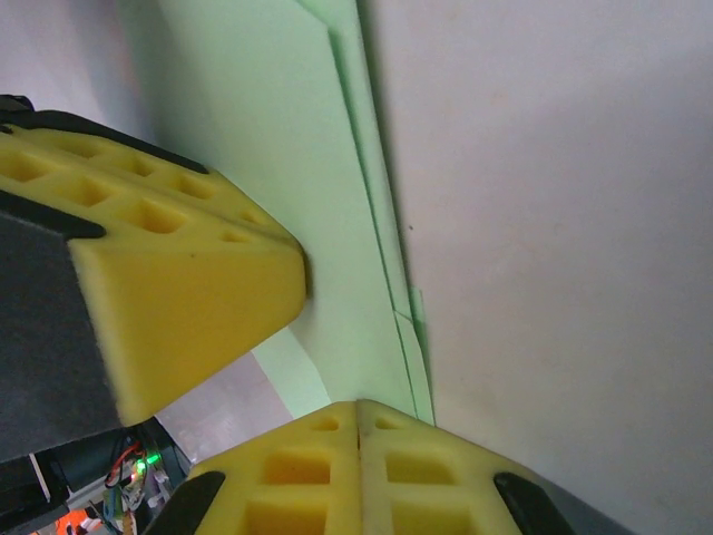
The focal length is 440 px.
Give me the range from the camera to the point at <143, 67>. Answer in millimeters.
Approximately 119 millimeters.
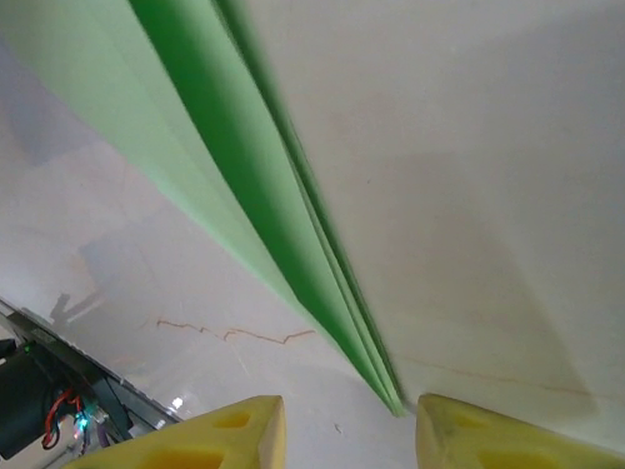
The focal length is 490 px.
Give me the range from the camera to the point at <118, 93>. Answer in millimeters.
Approximately 113 millimeters.
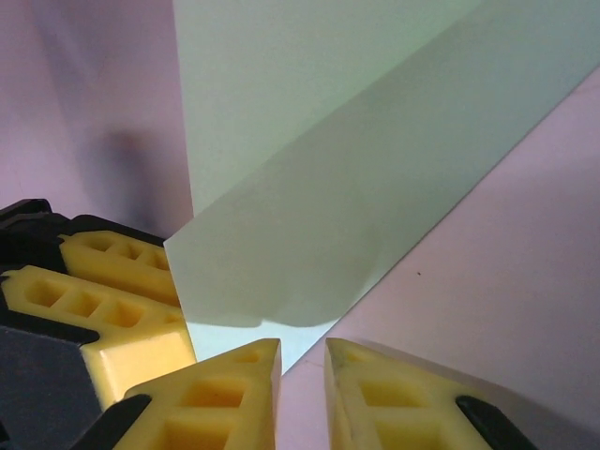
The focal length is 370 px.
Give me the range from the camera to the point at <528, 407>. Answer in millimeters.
Approximately 72 millimeters.
